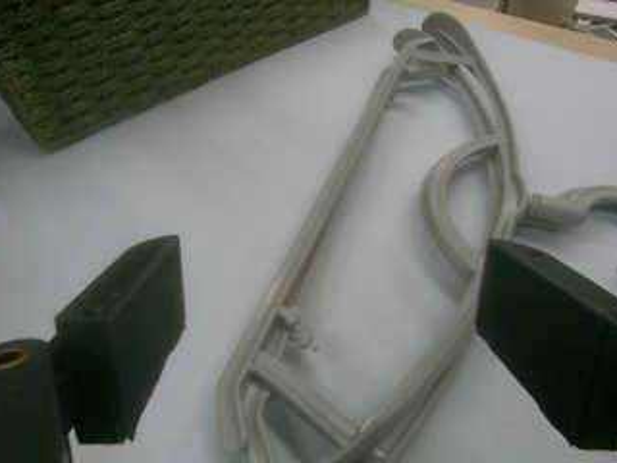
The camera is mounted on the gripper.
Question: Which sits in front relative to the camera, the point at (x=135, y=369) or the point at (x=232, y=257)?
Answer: The point at (x=135, y=369).

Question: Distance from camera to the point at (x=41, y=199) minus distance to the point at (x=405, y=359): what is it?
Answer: ~9.0 cm.

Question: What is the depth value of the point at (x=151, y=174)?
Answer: ~29.8 cm.

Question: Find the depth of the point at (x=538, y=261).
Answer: ~8.8 cm.

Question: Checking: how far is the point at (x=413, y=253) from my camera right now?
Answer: ~23.7 cm.

